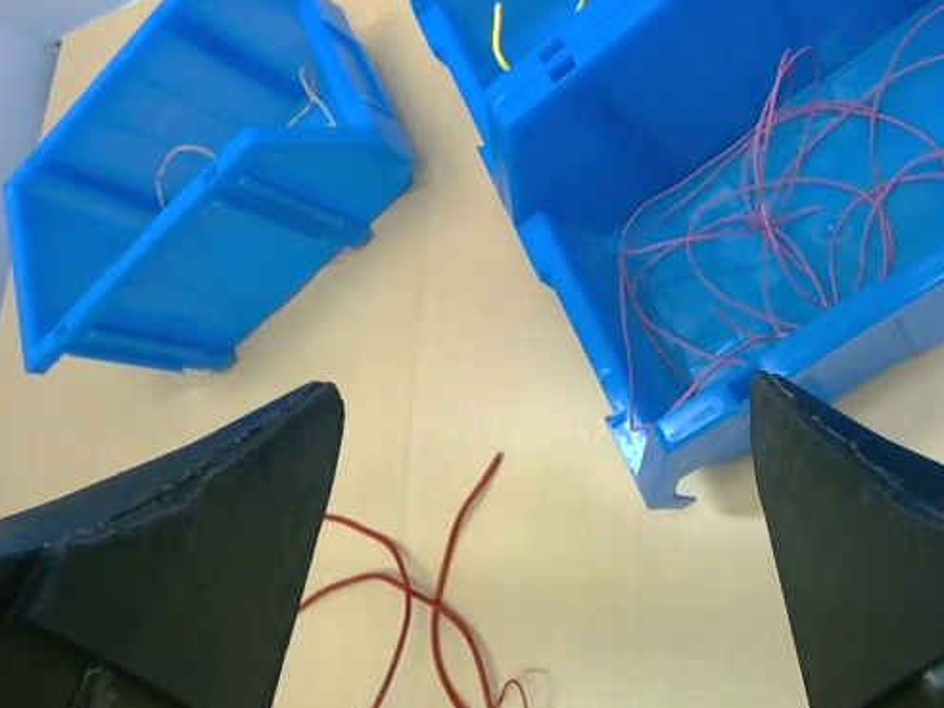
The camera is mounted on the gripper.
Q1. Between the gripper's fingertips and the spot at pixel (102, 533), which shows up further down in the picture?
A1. The spot at pixel (102, 533)

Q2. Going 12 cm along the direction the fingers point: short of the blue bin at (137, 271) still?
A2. Yes

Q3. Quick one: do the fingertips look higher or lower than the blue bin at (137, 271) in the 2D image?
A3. Lower

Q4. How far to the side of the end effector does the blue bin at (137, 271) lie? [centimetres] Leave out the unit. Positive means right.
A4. -23

